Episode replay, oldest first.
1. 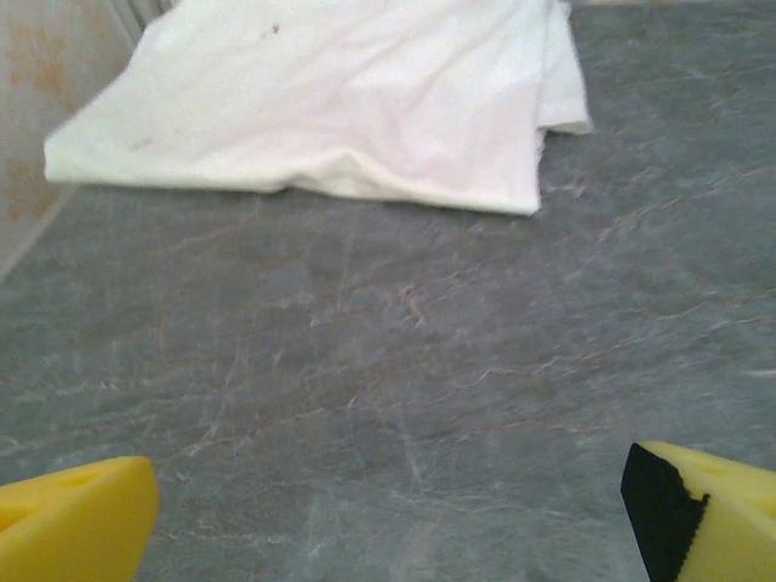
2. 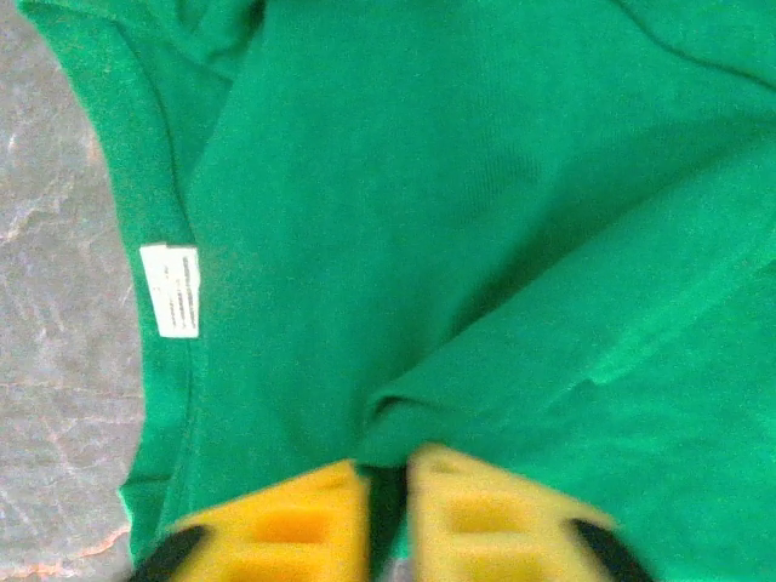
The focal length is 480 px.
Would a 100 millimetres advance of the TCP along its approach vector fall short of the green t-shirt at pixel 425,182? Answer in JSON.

{"result": false}

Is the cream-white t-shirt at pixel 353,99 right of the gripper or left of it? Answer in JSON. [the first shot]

{"result": "left"}

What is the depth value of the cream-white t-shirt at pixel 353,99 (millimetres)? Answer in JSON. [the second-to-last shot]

{"result_mm": 290}

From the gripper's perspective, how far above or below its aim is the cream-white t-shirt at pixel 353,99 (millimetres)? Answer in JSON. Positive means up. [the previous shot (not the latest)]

{"up_mm": 52}

